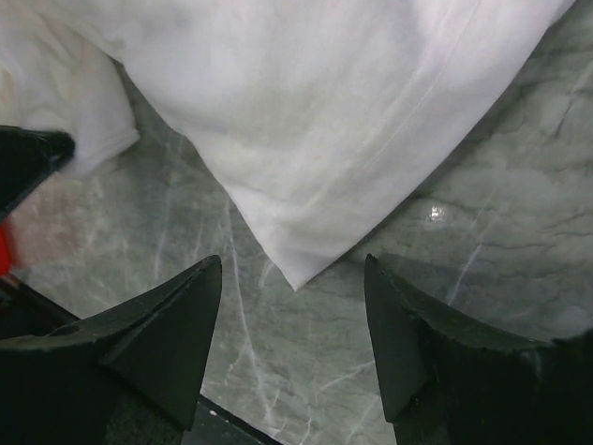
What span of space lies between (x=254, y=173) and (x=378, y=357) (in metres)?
0.08

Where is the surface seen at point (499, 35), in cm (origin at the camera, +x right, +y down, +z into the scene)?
(5.1, -4.7, 9.0)

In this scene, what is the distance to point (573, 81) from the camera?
9.9cm

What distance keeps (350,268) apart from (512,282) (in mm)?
62

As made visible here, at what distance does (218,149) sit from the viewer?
15.3 cm

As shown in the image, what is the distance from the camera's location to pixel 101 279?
0.31 metres

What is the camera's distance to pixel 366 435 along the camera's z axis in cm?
17.9

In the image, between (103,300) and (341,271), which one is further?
(103,300)

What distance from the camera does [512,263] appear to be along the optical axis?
120mm

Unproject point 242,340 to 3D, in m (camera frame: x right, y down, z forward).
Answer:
(-0.032, 0.069, 0.216)

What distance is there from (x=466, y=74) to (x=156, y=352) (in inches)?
4.19

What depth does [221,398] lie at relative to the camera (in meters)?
0.25

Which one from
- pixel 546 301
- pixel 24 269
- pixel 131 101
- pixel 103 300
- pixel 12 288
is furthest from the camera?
pixel 12 288

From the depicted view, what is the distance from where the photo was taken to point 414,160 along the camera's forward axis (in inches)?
4.61

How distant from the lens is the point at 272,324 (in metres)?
0.20

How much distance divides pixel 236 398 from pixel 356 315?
121 millimetres

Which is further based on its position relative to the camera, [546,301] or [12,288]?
[12,288]

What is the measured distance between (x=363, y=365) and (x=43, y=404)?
0.453 feet

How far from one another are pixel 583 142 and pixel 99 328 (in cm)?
13.4

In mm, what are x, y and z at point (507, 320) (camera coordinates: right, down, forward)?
(74, 34, 126)

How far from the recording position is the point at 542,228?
0.370ft

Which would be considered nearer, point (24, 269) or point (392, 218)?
point (392, 218)

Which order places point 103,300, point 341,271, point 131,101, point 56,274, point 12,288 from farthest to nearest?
1. point 12,288
2. point 56,274
3. point 103,300
4. point 131,101
5. point 341,271
